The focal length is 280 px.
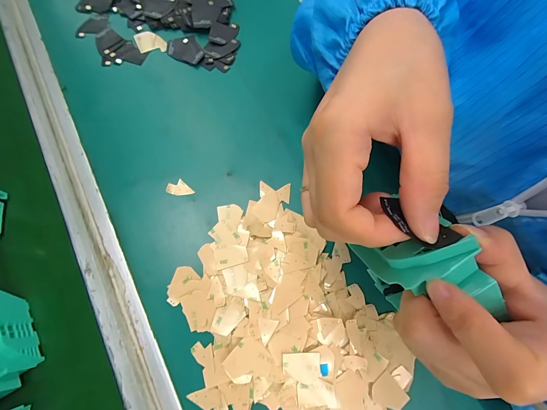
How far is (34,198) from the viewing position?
0.52m

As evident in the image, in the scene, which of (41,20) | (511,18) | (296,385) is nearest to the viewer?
(511,18)

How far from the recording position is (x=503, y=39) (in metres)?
0.17

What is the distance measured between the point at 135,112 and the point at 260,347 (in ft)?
0.86

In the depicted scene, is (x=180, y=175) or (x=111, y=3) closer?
(x=180, y=175)

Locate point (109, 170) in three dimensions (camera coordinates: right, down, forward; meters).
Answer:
(-0.165, -0.035, 0.284)

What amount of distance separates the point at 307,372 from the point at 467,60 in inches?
9.83

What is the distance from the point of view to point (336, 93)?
0.407 feet

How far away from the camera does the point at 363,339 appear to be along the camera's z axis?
23.4 cm

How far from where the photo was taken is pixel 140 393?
0.732 feet

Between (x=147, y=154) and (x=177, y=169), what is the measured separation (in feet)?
0.12

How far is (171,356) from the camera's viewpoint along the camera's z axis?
0.763 feet

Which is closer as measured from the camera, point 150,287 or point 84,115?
point 150,287

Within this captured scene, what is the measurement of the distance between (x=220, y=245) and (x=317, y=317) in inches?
4.08

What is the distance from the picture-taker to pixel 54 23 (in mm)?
336

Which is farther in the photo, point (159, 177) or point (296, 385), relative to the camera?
point (159, 177)

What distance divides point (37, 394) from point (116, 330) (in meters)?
0.07

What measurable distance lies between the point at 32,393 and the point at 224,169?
0.24m

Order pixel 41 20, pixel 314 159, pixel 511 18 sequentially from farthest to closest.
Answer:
pixel 41 20, pixel 511 18, pixel 314 159

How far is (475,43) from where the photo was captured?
0.18 m

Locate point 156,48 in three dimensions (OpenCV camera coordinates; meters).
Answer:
(-0.136, -0.183, 0.331)

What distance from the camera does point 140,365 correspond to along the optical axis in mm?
230

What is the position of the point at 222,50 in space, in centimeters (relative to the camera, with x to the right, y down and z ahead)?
(-6.0, -18.0, 33.0)
